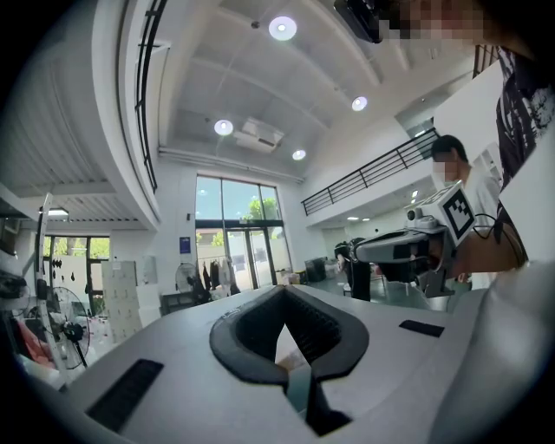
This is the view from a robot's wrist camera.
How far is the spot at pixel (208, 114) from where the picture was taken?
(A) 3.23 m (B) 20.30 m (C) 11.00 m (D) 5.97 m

(A) 3.23 m

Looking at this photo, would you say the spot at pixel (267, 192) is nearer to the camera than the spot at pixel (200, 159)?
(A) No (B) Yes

(A) No

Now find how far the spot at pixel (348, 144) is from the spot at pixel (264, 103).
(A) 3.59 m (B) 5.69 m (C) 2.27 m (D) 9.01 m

(A) 3.59 m

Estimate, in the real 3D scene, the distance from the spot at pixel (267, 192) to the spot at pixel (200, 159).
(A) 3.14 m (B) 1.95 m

(A) 3.14 m

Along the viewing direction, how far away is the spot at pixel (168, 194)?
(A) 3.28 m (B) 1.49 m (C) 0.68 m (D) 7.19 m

(A) 3.28 m

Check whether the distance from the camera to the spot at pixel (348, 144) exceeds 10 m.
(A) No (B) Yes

(A) No

